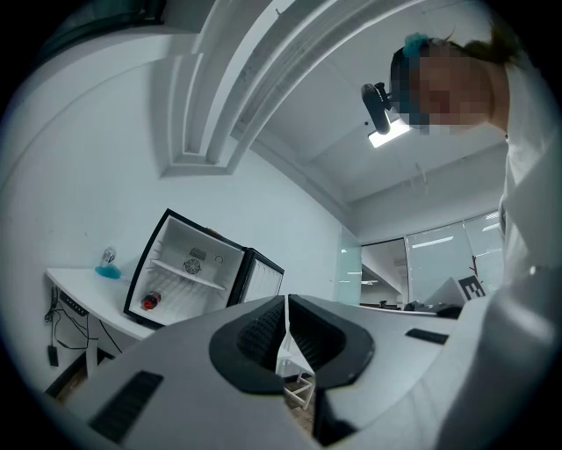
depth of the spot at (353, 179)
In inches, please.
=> approx. 94.1 inches
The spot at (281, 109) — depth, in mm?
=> approx. 1469 millimetres
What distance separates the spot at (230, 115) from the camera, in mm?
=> approx. 737 millimetres
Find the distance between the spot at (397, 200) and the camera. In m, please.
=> approx. 2.195 metres
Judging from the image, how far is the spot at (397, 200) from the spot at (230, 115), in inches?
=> approx. 121.9 inches
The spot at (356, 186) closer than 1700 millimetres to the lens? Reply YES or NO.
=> NO
